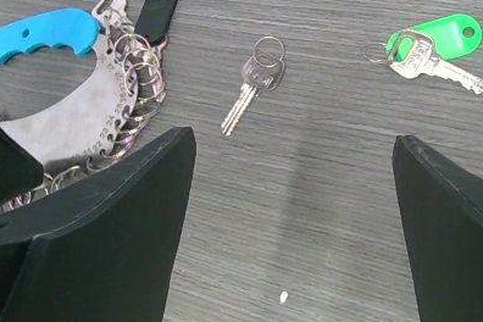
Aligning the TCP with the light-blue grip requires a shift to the left.
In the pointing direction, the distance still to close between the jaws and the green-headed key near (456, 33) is 9.8cm.
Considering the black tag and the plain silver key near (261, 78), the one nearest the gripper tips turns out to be the plain silver key.
